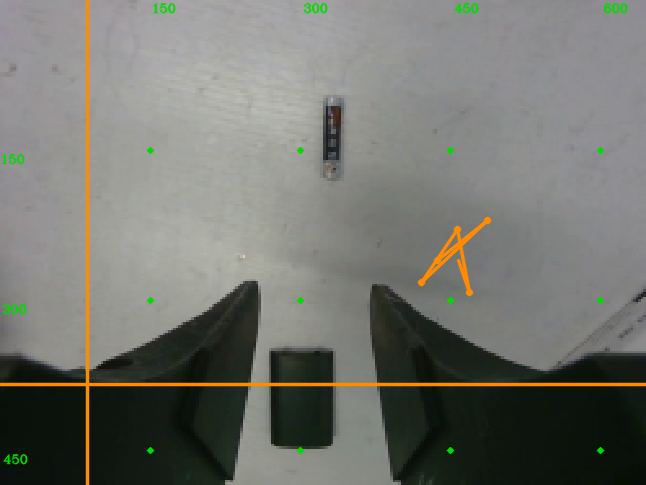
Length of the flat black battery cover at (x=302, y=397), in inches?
2.5 inches
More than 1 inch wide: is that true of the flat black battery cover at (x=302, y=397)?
yes
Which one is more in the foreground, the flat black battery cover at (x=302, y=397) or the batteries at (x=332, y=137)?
the batteries
